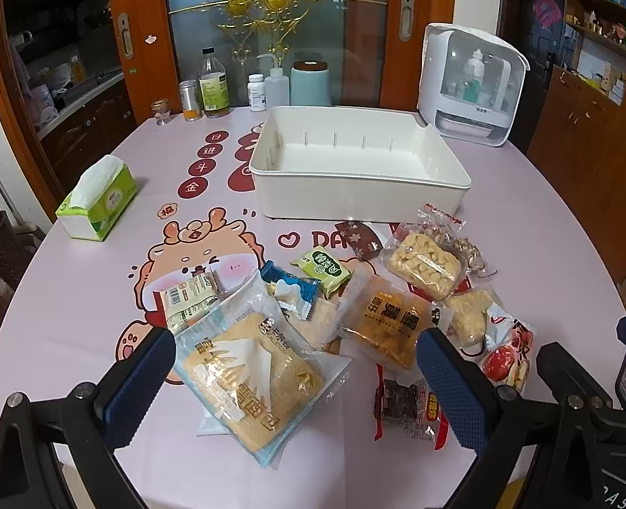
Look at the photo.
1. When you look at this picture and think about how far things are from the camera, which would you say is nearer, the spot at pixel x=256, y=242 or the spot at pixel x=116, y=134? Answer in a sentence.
It looks like the spot at pixel x=256, y=242 is nearer.
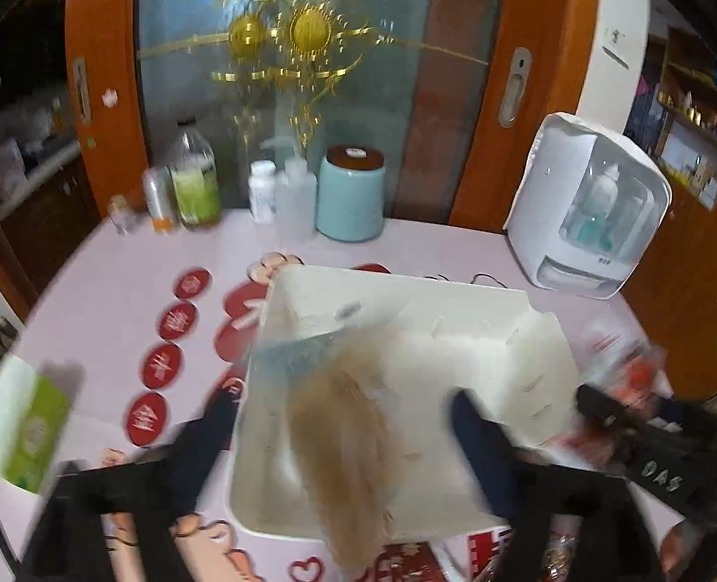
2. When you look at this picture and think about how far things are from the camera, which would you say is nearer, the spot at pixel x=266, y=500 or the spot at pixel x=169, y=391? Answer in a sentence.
It looks like the spot at pixel x=266, y=500 is nearer.
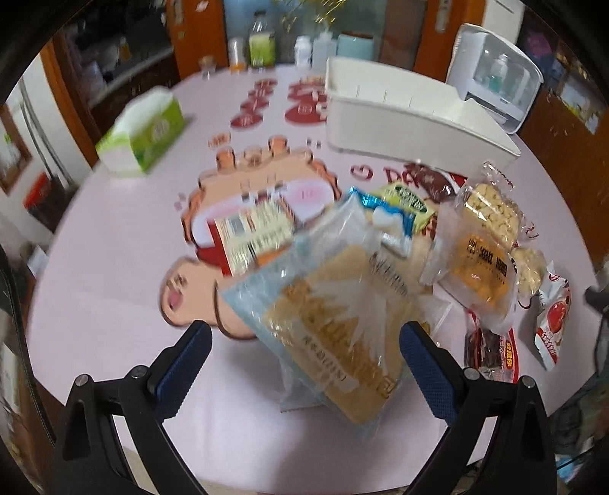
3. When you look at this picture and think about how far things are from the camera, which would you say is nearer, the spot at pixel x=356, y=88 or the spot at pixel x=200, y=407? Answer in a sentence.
It looks like the spot at pixel x=200, y=407 is nearer.
